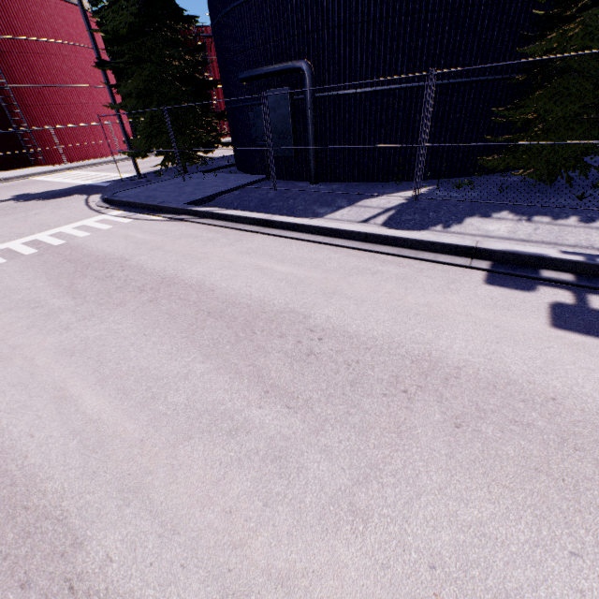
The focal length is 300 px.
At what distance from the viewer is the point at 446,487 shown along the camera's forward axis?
2.44 m

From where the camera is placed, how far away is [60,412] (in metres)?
3.40

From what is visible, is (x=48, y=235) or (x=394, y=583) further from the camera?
(x=48, y=235)

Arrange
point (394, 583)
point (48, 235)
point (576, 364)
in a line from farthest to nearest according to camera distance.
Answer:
1. point (48, 235)
2. point (576, 364)
3. point (394, 583)

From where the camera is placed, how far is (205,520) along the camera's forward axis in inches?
93.1

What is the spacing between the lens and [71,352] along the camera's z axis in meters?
4.30

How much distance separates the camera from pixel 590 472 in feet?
8.03

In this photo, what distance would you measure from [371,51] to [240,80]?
17.6ft

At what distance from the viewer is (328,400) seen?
3.25m

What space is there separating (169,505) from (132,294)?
4186 millimetres

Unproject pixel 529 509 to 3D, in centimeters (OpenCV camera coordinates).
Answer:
(174, 159, 226)

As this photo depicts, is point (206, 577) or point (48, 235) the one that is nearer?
point (206, 577)

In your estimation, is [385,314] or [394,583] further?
[385,314]

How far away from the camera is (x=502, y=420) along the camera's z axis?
289 centimetres

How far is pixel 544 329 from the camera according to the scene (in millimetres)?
3930

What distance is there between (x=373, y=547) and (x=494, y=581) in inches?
30.0

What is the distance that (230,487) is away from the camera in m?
2.57

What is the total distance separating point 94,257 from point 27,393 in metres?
4.62

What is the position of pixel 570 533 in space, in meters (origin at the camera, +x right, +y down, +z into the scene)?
(1.92, 1.66, 2.12)

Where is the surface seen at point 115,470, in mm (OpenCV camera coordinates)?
(-1702, 1581, 2771)

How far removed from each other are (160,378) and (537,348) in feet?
15.3

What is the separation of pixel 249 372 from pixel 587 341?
4187 millimetres

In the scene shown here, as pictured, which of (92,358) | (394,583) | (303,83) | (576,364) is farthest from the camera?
(303,83)
